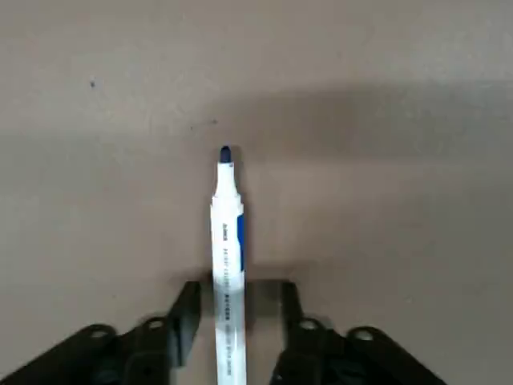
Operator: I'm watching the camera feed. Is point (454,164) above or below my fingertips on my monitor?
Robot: Above.
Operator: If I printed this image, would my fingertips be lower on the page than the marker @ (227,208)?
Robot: Yes.
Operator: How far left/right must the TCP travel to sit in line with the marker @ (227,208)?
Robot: Left by 0.4 centimetres.
